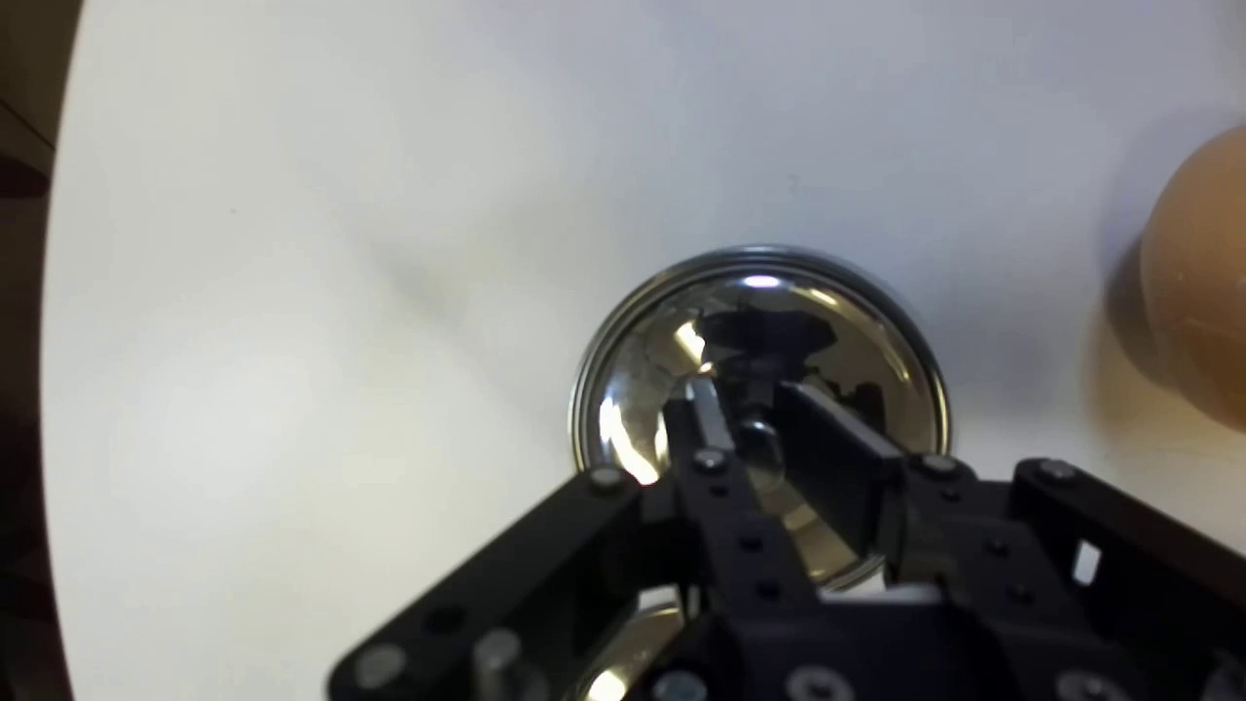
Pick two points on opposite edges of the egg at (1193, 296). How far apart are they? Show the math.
Actual size ≈ 4.9 cm
Opposite edges: (1193, 154), (1193, 404)
Size in pixels = 404 - 154 = 250 px
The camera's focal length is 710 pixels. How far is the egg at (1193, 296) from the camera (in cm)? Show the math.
Distance = focal length × actual size / size in pixels = 710 × 4.9 / 250 = 13.9 cm
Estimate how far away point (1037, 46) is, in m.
0.16
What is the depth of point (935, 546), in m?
0.10
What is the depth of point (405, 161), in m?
0.19
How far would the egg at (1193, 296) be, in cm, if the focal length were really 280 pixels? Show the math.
Distance = focal length × actual size / size in pixels = 280 × 4.9 / 250 = 5.5 cm
